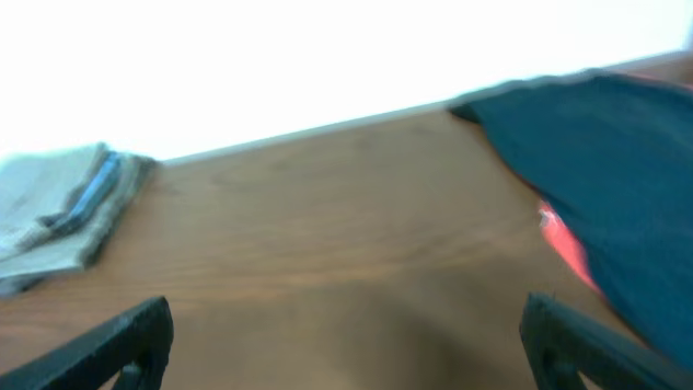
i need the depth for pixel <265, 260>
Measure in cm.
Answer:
Roughly 41.6cm.
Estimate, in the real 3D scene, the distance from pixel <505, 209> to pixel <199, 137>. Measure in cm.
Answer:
Roughly 50.5cm.
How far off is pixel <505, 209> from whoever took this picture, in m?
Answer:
Roughly 0.400m.
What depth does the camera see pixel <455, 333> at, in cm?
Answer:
Roughly 30.3cm.
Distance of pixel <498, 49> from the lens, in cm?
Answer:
Roughly 53.8cm.
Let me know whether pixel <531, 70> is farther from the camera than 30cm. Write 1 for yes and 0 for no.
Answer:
1
